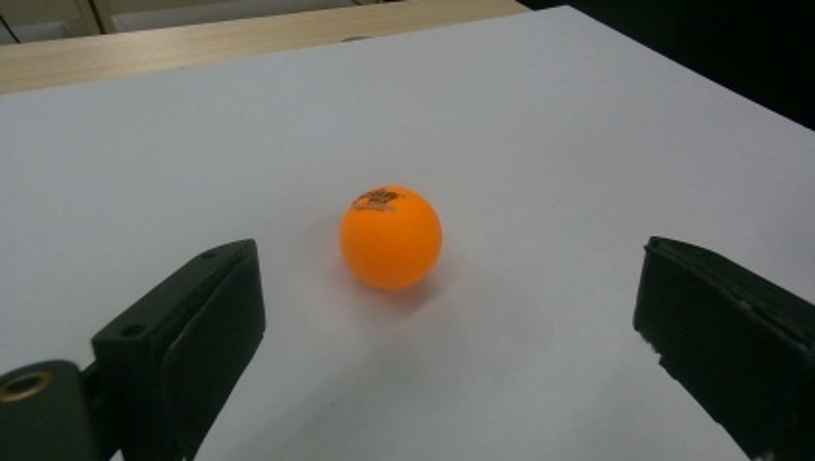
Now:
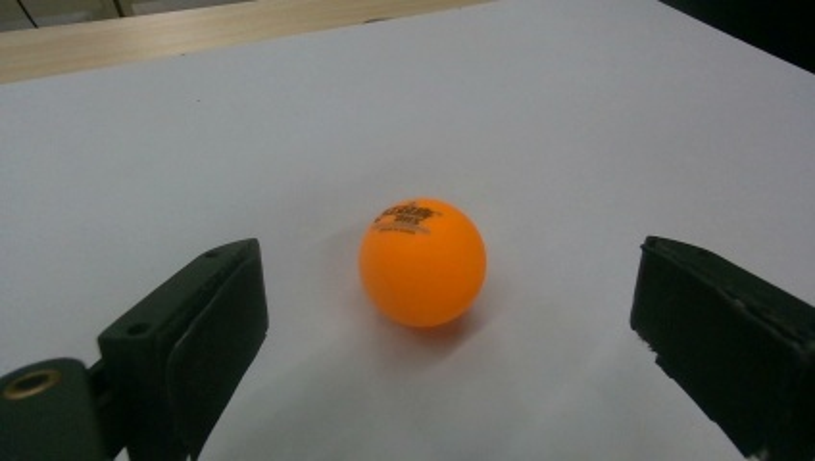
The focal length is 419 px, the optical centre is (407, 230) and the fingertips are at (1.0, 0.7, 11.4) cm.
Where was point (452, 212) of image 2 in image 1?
[414, 195]
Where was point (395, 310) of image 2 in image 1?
[368, 273]
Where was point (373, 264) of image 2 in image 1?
[351, 236]
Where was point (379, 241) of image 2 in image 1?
[355, 217]
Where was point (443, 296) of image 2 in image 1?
[406, 261]
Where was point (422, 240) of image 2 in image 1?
[389, 217]
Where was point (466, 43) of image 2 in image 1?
[436, 60]
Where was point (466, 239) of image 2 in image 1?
[424, 216]
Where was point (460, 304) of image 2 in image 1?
[421, 270]
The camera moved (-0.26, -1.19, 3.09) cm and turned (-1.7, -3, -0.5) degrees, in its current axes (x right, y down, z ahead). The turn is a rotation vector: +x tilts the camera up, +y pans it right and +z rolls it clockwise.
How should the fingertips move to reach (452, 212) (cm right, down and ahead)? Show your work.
Match in image 1: (414, 195)
Lens distortion: small
Without the rotation = (414, 195) rotated by (1.7, 3, 0.5) degrees = (436, 183)
Disparity in y = 183 - 212 = -29 px
Pixels from centre = 183 - 230 = -47 px
Depth = (focal length * move down - pixels from centre * move ahead) / disparity = (419 * (-1.19) - (-47) * 3.09) / (-29) = (-498.61 - (-145.23)) / (-29) = -353.38 / (-29) = 12.2 cm
Right of the camera = (x - centre x) * depth / focal length = (452 - 407) * 12.2 / 419 = 1.3 cm
Down from the camera = (y - centre y) * depth / focal length = (212 - 230) * 12.2 / 419 = -0.5 cm
Offset = (right, down, depth) - fingertips = (1.3, -0.5, 12.2) - (1.0, 0.7, 11.4) = (0.3, -1.2, 0.8) cm
Between the fingers? maybe
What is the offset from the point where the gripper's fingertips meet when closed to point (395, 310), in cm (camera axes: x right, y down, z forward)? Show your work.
Match in image 1: (368, 273)
Lens distortion: small
Without the rotation = (368, 273) rotated by (1.7, 3, 0.5) degrees = (390, 260)
Disparity in y = 260 - 310 = -50 px
Pixels from centre = 260 - 230 = 30 px
Depth = (focal length * move down - pixels from centre * move ahead) / disparity = (419 * (-1.19) - 30 * 3.09) / (-50) = (-498.61 - 92.7) / (-50) = -591.31 / (-50) = 11.8 cm
Right of the camera = (x - centre x) * depth / focal length = (395 - 407) * 11.8 / 419 = -0.3 cm
Down from the camera = (y - centre y) * depth / focal length = (310 - 230) * 11.8 / 419 = 2.3 cm
Offset = (right, down, depth) - fingertips = (-0.3, 2.3, 11.8) - (1.0, 0.7, 11.4) = (-1.3, 1.6, 0.4) cm
Between the fingers? maybe
